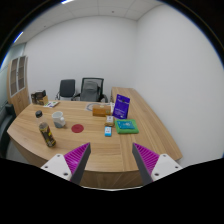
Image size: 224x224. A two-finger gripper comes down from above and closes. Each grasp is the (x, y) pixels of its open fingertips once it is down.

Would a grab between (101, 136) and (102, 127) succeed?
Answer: No

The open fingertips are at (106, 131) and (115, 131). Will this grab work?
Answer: No

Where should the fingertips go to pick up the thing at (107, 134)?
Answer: [[103, 132], [112, 132]]

